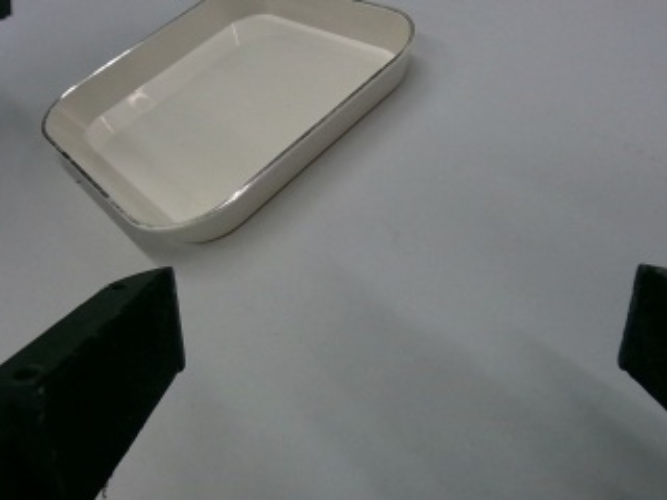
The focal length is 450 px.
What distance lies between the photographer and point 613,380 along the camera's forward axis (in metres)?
0.111

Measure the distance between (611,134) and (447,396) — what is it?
0.112 meters

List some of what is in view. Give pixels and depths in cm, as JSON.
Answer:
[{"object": "tray", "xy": [261, 182], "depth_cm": 16.6}]

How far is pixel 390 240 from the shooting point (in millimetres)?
155

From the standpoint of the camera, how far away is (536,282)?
132mm

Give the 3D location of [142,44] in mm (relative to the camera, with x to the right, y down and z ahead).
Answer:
(-106, -114, 256)

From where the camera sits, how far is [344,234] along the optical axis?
0.163m

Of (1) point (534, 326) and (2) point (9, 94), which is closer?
(1) point (534, 326)

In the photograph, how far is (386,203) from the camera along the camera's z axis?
16.6cm

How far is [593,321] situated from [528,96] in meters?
0.100

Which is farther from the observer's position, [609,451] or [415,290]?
[415,290]

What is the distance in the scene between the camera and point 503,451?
4.28 inches

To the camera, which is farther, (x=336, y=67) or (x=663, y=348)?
(x=336, y=67)

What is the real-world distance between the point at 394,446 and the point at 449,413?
1.7 cm

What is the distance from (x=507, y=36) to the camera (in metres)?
0.205

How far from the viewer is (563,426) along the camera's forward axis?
10.8cm

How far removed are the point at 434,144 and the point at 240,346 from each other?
0.105m

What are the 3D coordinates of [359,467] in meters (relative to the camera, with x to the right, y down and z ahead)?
(0.007, 0.056, 0.116)
